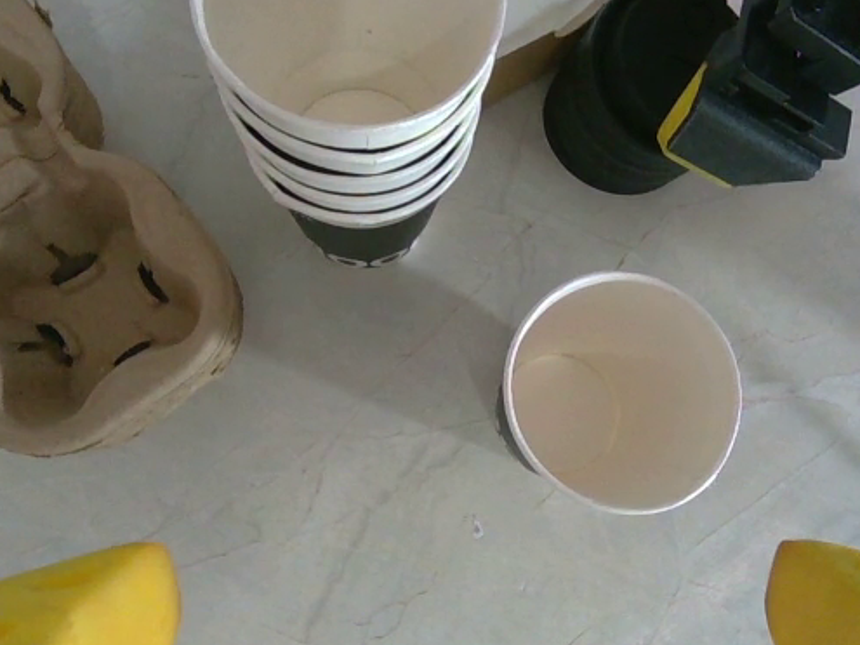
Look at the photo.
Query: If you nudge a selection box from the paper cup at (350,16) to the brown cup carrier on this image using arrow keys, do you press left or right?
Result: Left.
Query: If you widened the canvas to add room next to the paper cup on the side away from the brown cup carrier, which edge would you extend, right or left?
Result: Right.
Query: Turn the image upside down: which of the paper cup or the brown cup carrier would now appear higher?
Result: The brown cup carrier.
